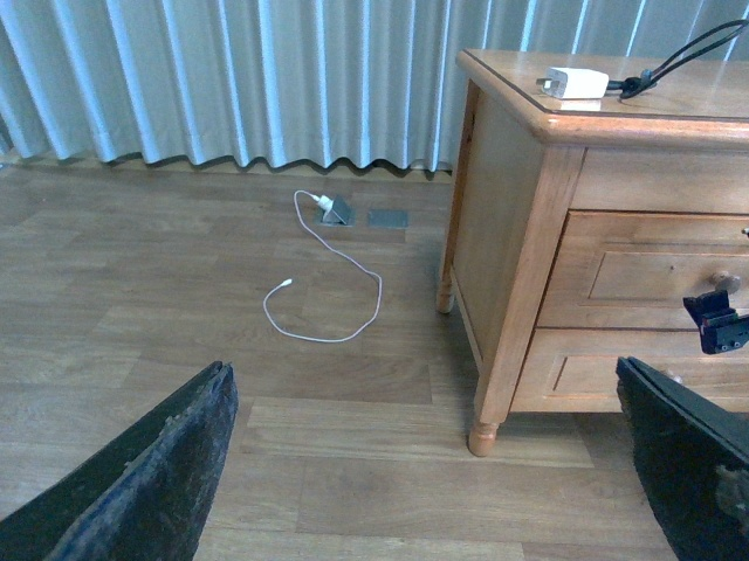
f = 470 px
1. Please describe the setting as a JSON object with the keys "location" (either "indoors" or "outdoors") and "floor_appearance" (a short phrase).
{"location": "indoors", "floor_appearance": "greyish-brown wood-look planks"}
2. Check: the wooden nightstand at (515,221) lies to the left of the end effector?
No
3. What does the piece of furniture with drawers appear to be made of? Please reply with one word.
Wood
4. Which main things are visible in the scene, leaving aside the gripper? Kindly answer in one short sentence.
A piece of furniture with drawers, a white cable, a small white device with black cords, floor plates and a pale blue curtain are visible.
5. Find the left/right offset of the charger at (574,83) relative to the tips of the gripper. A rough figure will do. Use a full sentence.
The left/right displacement of the charger at (574,83) relative to the tool tip is 18 centimetres right.
